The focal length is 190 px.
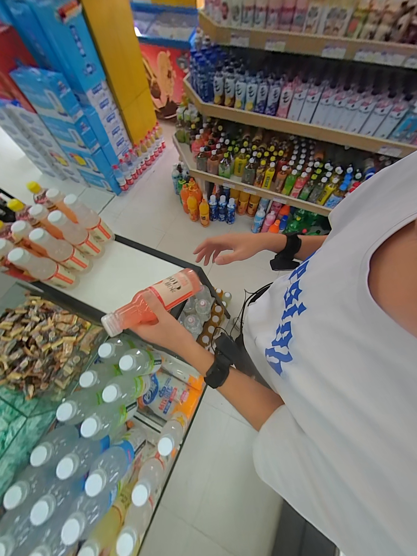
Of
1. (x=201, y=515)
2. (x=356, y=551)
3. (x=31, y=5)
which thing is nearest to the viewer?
(x=356, y=551)

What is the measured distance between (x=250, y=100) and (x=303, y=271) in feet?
4.140

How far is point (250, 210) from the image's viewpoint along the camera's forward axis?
5.789 ft

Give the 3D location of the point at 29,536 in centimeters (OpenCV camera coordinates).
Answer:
(-39.7, 57.3, 41.5)

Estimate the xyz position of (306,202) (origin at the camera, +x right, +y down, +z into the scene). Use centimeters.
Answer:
(71.8, -55.2, 136.9)

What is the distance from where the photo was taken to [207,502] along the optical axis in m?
1.183

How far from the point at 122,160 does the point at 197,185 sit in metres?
1.005

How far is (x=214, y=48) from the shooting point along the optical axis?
1.044m

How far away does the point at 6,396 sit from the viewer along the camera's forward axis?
0.474m

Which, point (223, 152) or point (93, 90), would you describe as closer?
point (223, 152)

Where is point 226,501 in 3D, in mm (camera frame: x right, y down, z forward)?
(118, 1433, 1201)

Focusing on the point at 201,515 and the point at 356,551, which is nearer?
the point at 356,551

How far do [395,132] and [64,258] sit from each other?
1635mm

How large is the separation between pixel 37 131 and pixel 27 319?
2420 millimetres

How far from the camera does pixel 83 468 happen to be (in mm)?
458

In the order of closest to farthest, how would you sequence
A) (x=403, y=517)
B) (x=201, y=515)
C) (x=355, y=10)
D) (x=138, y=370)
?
1. (x=403, y=517)
2. (x=138, y=370)
3. (x=355, y=10)
4. (x=201, y=515)

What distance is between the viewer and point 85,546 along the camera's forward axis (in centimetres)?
41.2

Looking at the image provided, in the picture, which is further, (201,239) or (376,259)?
(201,239)

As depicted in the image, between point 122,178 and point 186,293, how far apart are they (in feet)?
7.327

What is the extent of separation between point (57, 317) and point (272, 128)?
1526 mm

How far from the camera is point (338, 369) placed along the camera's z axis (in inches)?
7.12

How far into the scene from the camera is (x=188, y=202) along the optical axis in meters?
1.685

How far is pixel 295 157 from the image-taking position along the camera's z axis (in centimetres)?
126.9
